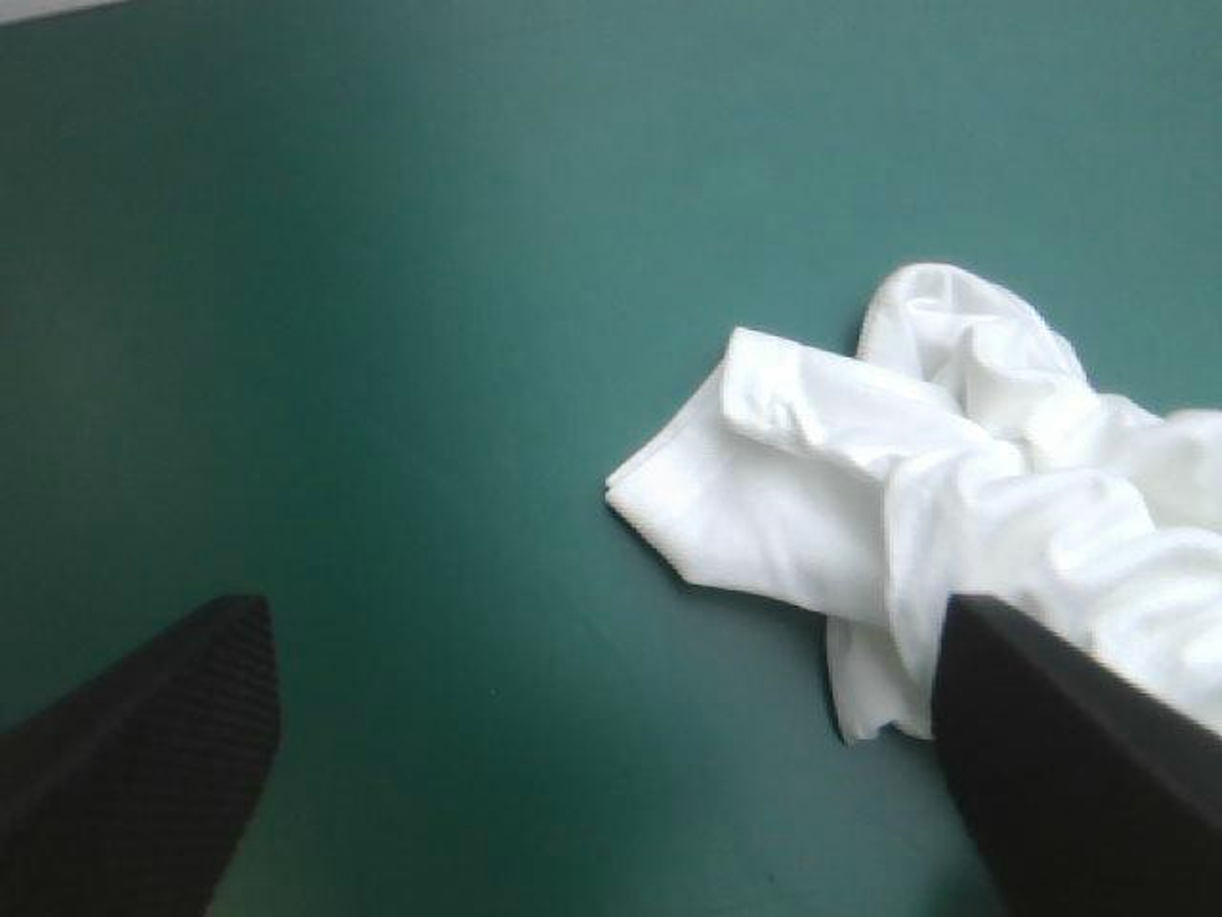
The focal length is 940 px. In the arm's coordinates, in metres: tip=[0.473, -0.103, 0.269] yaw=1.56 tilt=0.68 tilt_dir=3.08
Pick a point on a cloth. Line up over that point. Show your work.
Cloth: pixel (986, 425)
Where the gripper would land: (592, 699)
Gap right in the image ≈ 0.137 m
Gap up in the image ≈ 0.087 m
Image right, in the arm's axes = (cos(yaw), sin(yaw)) = (cos(1.56), sin(1.56)) = (0.011, 1.000)
Image up, in the arm's axes = (-sin(yaw), cos(yaw)) = (-1.000, 0.011)
Move = gap right × image right + gap up × image up = 0.137 × (0.011, 1.000) + 0.087 × (-1.000, 0.011) = (-0.085, 0.138) m
Target = tip + move = (0.473, -0.103) + (-0.085, 0.138) = (0.388, 0.035) m
Length of the move = √((-0.085)² + 0.138²) = 0.162 m
Lined up already (within 0.02 m)? 0.162 ≥ 0.02, so no
